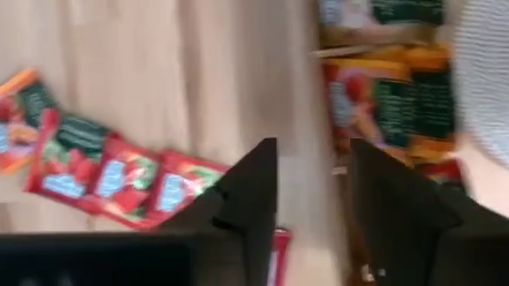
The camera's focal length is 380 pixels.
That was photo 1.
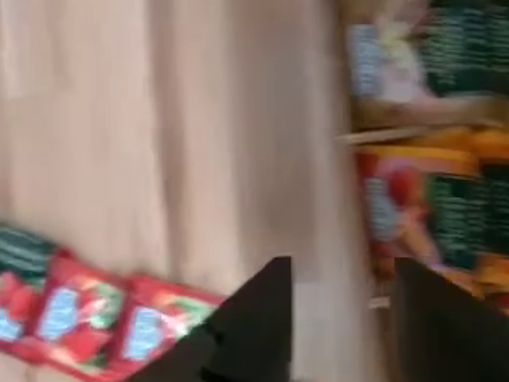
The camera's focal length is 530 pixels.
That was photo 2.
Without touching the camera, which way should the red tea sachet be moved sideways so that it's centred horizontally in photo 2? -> right
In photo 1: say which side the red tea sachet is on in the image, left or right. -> left
